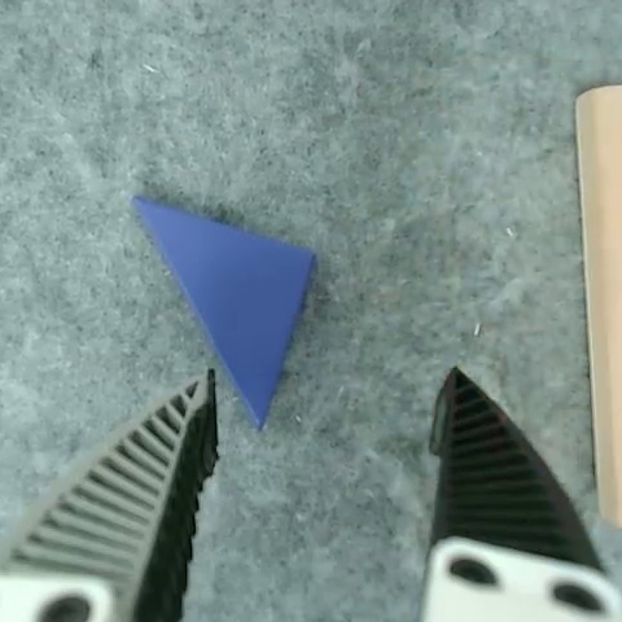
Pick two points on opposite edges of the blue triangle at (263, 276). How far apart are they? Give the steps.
True size ≈ 3.3 cm
Endpoints: (197, 313), (310, 251)
Apparent size = √((310 - 197)² + (313 - 251)²) = 129 px
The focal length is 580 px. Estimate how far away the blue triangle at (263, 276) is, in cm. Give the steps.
Depth = focal length · true size / apparent size = 580 · 3.3 / 129 = 14.8 cm
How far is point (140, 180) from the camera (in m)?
0.154
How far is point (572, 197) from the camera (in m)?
0.168
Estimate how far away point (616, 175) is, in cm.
16.0
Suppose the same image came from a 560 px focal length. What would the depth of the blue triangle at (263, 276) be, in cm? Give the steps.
Depth = focal length · true size / apparent size = 560 · 3.3 / 129 = 14.3 cm
